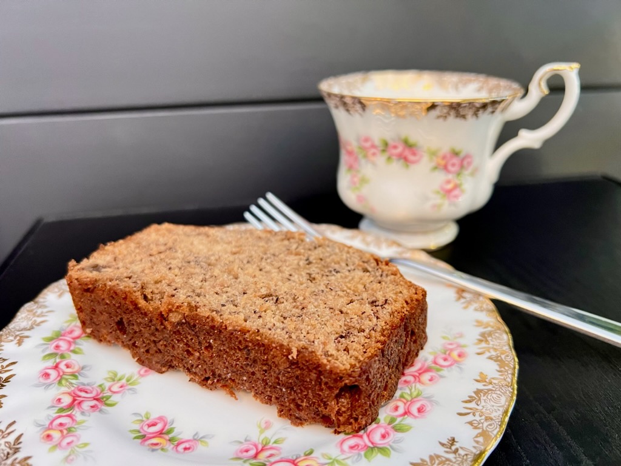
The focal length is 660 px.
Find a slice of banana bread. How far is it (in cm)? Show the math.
Pixel: (258, 315)
Opposite edges: (67, 276), (416, 351)
Apparent span = √((416 - 67)² + (351 - 276)²) = 357 px
Actual span ≈ 10.6 cm
Distance = focal length × actual span / apparent span = 660 × 10.6 / 357 = 19.6 cm
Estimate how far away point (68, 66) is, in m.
0.259
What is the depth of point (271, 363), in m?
0.182
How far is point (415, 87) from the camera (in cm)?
26.9
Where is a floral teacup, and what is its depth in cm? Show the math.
Pixel: (431, 143)
Opposite edges: (338, 180), (578, 87)
Apparent span = √((578 - 338)² + (180 - 87)²) = 257 px
Actual span ≈ 9.5 cm
Distance = focal length × actual span / apparent span = 660 × 9.5 / 257 = 24.4 cm
